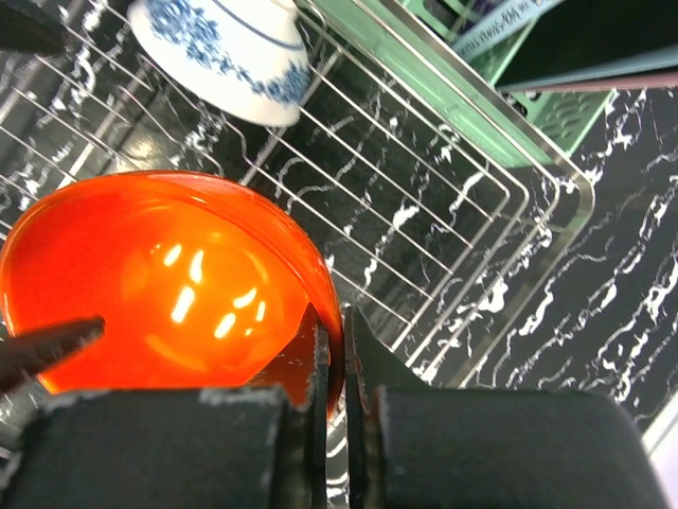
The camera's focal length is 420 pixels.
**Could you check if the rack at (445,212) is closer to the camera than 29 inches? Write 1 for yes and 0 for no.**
1

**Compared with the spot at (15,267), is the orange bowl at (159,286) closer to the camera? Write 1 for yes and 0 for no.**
0

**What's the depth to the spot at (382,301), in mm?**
398 millimetres

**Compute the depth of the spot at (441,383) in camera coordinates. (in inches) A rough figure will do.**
17 inches

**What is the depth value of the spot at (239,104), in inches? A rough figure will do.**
10 inches

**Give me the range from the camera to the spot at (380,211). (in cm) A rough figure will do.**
38 centimetres

